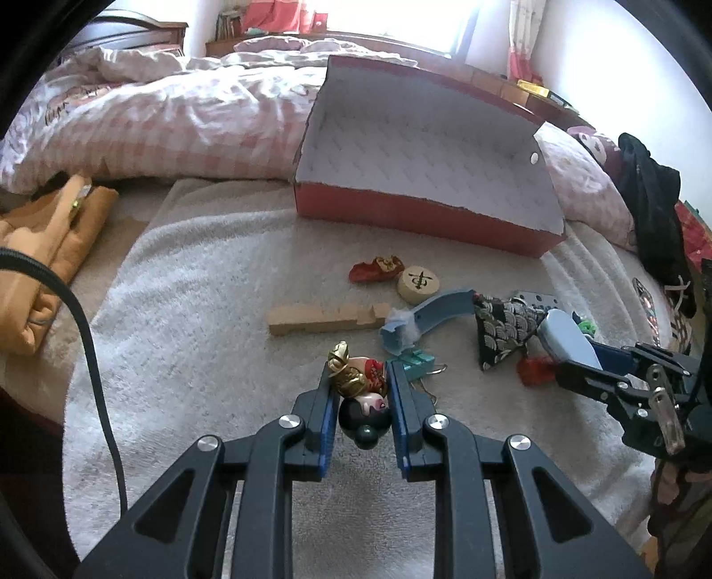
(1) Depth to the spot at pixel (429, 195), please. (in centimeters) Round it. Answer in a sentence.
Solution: The spot at pixel (429, 195) sits about 27cm away.
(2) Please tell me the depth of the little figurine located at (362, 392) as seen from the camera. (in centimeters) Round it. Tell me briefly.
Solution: 10cm or so.
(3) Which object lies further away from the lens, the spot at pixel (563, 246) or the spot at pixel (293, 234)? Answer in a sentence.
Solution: The spot at pixel (563, 246) lies farther out.
